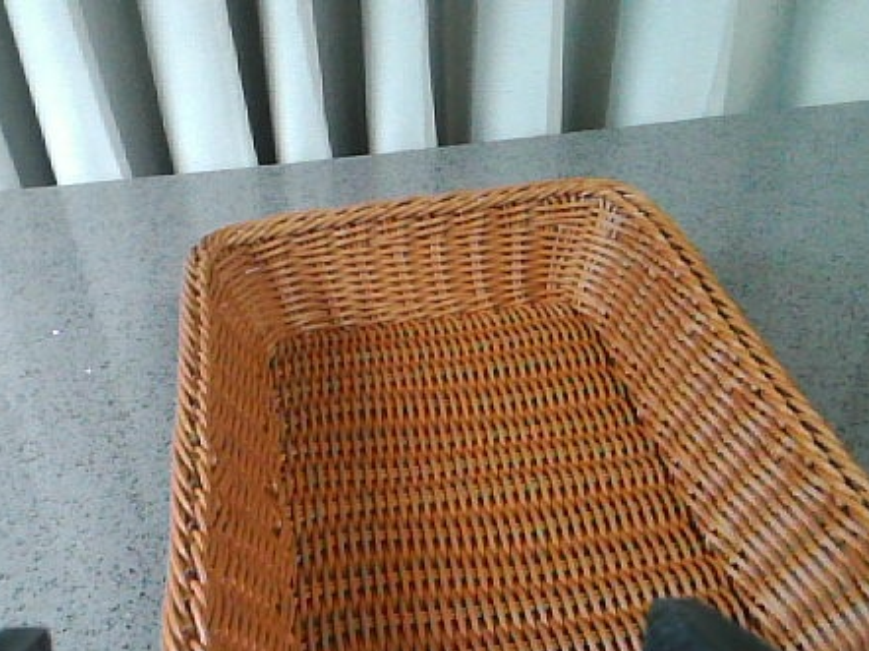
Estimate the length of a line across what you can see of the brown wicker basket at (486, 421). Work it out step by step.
Real size ≈ 24.0 cm
Edge pixels: (171, 543), (843, 449)
Apparent size = √((843 − 171)² + (543 − 449)²) = 679 px
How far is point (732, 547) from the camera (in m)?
0.374
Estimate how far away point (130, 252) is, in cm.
62.2
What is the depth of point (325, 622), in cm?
36.7
